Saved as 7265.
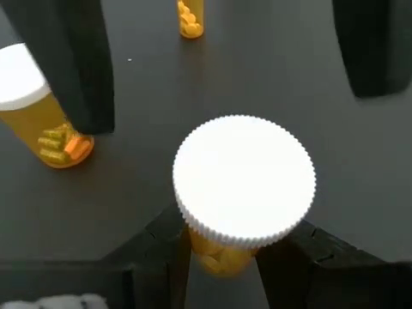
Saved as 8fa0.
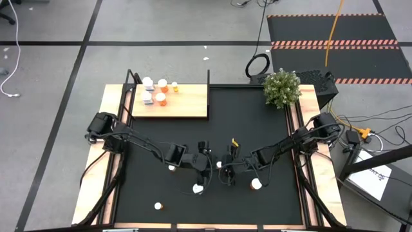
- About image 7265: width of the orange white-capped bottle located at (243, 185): 2.8cm.
